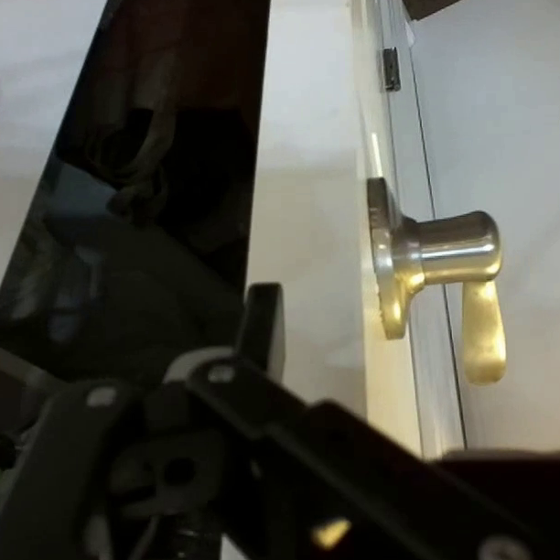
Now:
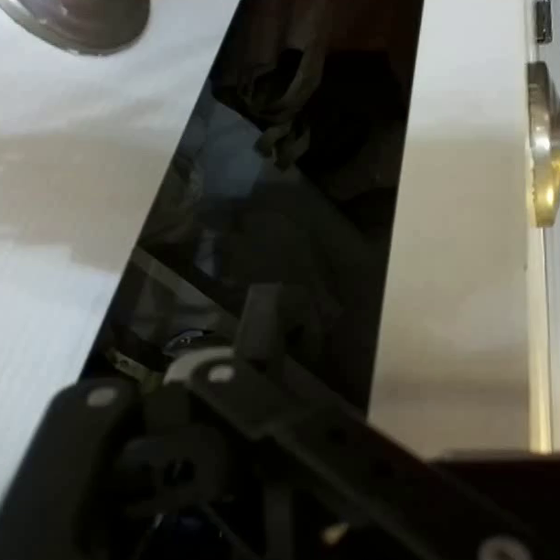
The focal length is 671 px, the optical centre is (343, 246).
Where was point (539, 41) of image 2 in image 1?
[388, 89]
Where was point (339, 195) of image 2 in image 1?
[204, 246]
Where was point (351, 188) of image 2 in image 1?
[216, 238]
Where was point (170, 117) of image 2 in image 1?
out of view
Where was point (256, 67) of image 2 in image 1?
[104, 127]
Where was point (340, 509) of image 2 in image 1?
on the gripper
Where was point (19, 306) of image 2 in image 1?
out of view
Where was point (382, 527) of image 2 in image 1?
on the gripper
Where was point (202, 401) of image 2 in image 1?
on the gripper
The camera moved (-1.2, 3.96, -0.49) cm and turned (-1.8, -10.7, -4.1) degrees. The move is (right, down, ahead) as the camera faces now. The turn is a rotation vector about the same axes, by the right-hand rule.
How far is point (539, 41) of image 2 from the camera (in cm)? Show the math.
Match in image 1: (388, 89)
Lens distortion: small
Corrected for the turn = (388, 89) rotated by (1.8, 10.7, 4.1) degrees = (530, 69)
Parallax in y = 69 − 41 = 28 px
Pixels from centre = 69 − 246 = -177 px
Depth = (focal length × move down − pixels from centre × move ahead) / parallax = (671 × 3.96 − (-177) × (-0.49)) / 28 = (2657.16 − 86.73) / 28 = 2570.43 / 28 = 91.8 cm
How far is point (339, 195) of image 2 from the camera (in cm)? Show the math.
Match in image 1: (204, 246)
Lens distortion: small
Corrected for the turn = (204, 246) rotated by (1.8, 10.7, 4.1) degrees = (332, 220)
Parallax in y = 220 − 195 = 25 px
Pixels from centre = 220 − 246 = -26 px
Depth = (focal length × move down − pixels from centre × move ahead) / parallax = (671 × 3.96 − (-26) × (-0.49)) / 25 = (2657.16 − 12.74) / 25 = 2644.42 / 25 = 105.8 cm
